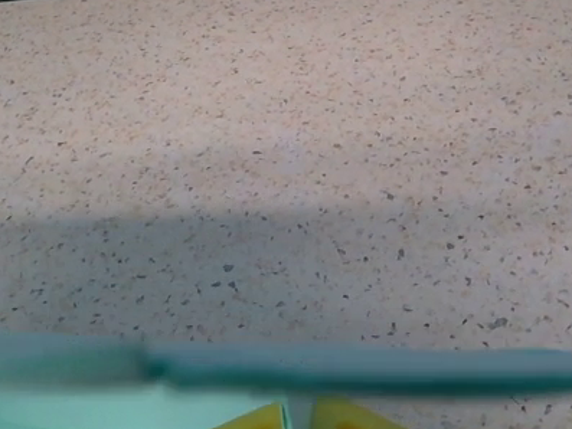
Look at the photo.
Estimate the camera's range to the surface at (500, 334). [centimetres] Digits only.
20.2
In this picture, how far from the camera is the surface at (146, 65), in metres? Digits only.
0.346
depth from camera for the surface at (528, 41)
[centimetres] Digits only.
31.3
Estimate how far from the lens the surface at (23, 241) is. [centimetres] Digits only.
26.4
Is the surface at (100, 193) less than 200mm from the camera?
Nope.
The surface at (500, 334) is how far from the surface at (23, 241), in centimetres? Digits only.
21.2
